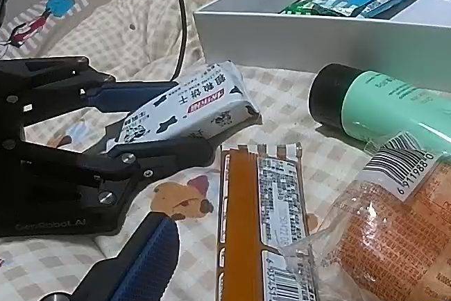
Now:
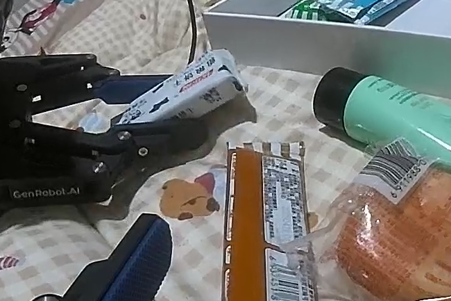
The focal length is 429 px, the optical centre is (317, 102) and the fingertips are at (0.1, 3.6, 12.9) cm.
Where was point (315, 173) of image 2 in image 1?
[313, 174]
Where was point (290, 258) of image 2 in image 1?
[288, 261]
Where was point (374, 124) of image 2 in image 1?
[374, 120]
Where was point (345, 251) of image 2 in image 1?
[350, 253]
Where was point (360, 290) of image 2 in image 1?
[366, 294]
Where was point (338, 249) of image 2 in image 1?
[341, 251]
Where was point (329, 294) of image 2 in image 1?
[332, 298]
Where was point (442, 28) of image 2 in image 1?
[440, 21]
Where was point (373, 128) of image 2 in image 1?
[373, 125]
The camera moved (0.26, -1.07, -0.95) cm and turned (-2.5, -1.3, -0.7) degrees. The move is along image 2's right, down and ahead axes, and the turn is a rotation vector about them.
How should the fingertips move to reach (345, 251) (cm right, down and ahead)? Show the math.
In image 1: (350, 253)
Lens distortion: too large to triangulate
Estimated depth ~ 14.0 cm
Right of the camera ~ 1.0 cm
Down from the camera ~ 5.1 cm
Offset = (right, down, depth) - fingertips = (1.0, 5.1, 14.0) - (0.1, 3.6, 12.9) = (0.9, 1.5, 1.1) cm
Between the fingers? maybe
